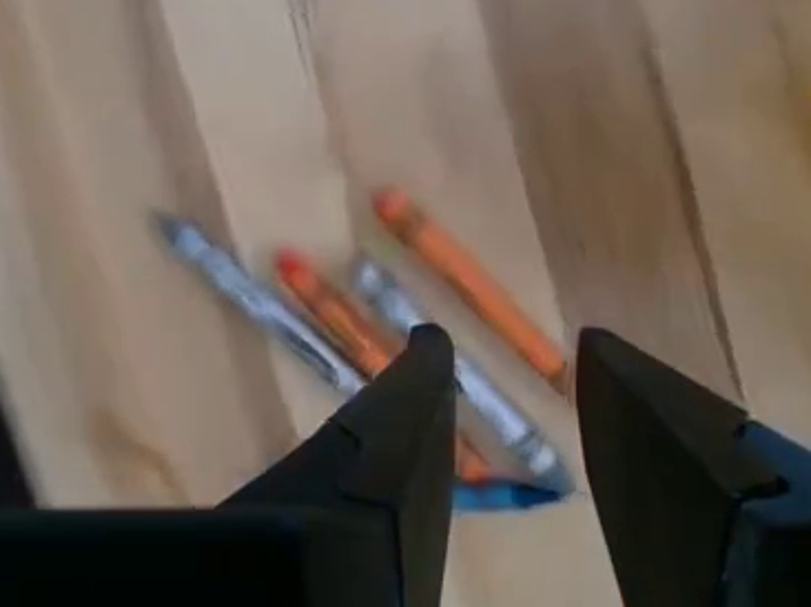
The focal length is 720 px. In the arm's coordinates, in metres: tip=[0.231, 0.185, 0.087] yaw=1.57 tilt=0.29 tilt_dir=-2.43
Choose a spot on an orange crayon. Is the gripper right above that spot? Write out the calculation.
Orange crayon: at (466, 284)
Spot straight below the gripper: (560, 256)
Error right in the image ≈ -0.026 m
Error up in the image ≈ -0.008 m
Image right, in the arm's axes = (cos(yaw), sin(yaw)) = (cos(1.57), sin(1.57)) = (0.001, 1.000)
Image up, in the arm's axes = (-sin(yaw), cos(yaw)) = (-1.000, 0.001)
Move = error right * image right + error up * image up = -0.026 * (0.001, 1.000) + (-0.008) * (-1.000, 0.001) = (0.008, -0.026) m
Target = tip + move = (0.231, 0.185) + (0.008, -0.026) = (0.239, 0.159) m
Length of the move = sqrt(0.008^2 + (-0.026)^2) = 0.027 m
Lined up (within 0.02 m)? 0.027 >= 0.02, so no
